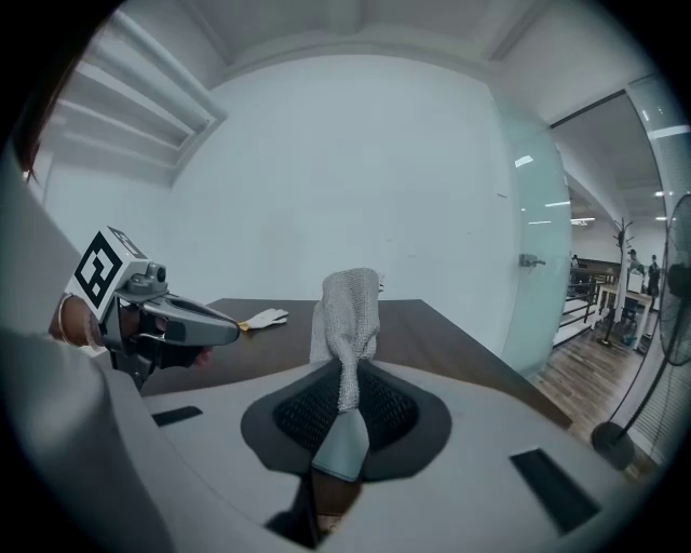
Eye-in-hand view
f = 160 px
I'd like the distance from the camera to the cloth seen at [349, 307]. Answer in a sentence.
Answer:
Measured from the camera, the cloth seen at [349, 307] is 12.3 centimeters away.
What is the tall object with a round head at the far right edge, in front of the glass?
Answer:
A fan
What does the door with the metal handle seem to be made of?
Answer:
It seems to be made of frosted glass.
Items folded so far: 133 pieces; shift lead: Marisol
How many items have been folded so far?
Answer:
133 pieces
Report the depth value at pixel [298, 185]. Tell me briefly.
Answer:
The range from the camera to pixel [298, 185] is 81.8 centimeters.
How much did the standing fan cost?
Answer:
Can't tell from the photo
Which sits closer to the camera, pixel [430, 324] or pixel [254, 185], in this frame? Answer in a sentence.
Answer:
In this photo, of pixel [430, 324] and pixel [254, 185], the one closer to the camera is pixel [430, 324].
